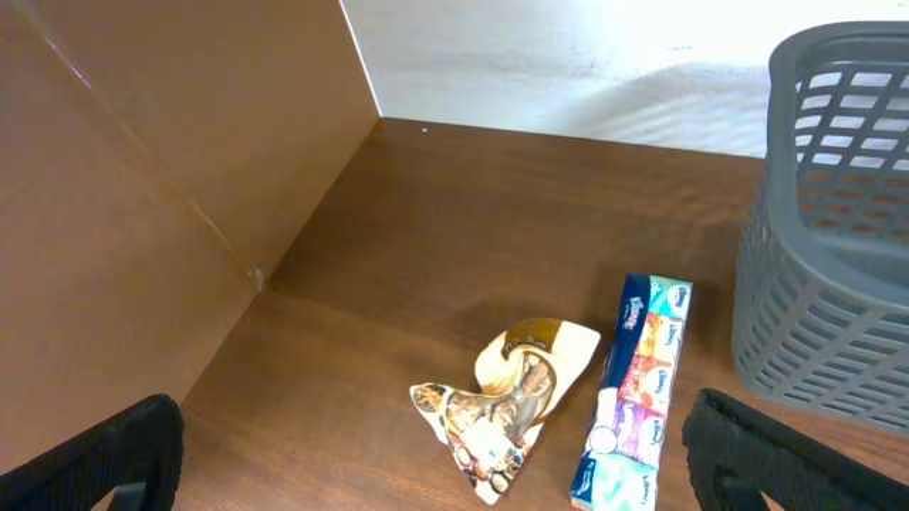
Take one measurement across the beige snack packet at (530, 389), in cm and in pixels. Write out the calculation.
Actual size ≈ 19.7 cm
Opposite edges: (449, 447), (595, 344)
Size in pixels = sqrt((595 - 449)^2 + (447 - 344)^2) = 179 px
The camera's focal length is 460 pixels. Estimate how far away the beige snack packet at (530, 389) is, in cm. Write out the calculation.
Distance from the camera = focal length * actual size / size in pixels = 460 * 19.7 / 179 = 50.6 cm
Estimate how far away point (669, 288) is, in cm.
52.8
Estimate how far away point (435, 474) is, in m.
0.510
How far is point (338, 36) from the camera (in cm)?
77.2
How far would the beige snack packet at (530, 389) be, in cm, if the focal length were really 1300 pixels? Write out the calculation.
Distance from the camera = focal length * actual size / size in pixels = 1300 * 19.7 / 179 = 143.1 cm
